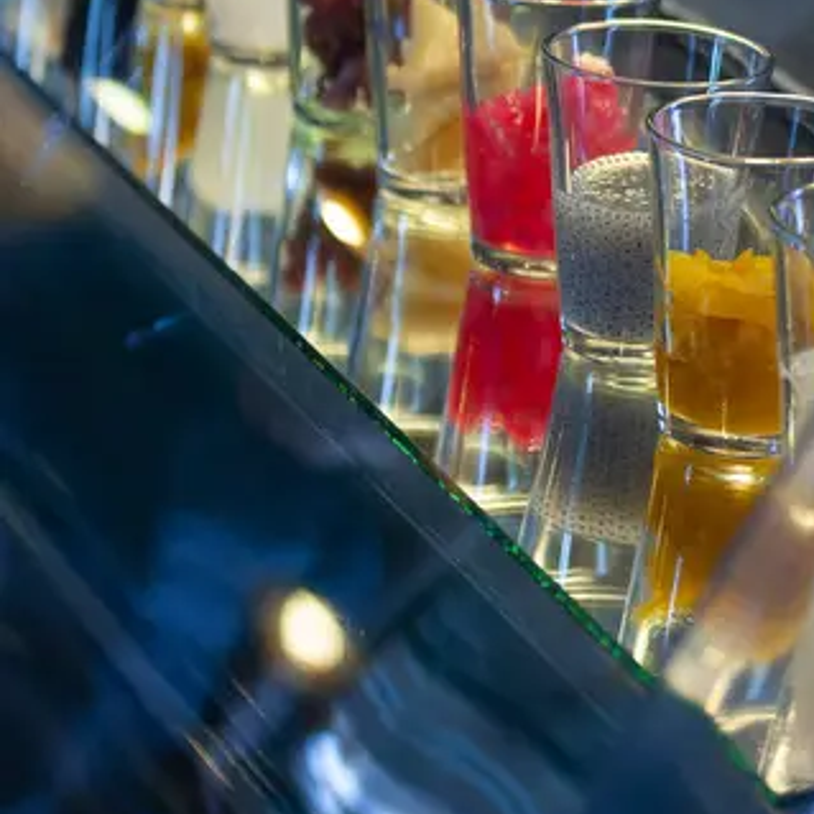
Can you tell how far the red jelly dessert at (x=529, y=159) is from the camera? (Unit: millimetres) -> Its depth is about 903 millimetres.
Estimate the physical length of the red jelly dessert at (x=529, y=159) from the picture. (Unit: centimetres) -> I'd say 4.8 centimetres.
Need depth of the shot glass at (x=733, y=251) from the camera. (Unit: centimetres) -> Looks like 79.7 centimetres.
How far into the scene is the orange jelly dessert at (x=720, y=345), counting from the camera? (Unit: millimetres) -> The orange jelly dessert at (x=720, y=345) sits about 799 millimetres away.
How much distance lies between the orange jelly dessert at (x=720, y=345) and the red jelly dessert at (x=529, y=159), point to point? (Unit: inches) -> Somewhere around 4.6 inches.
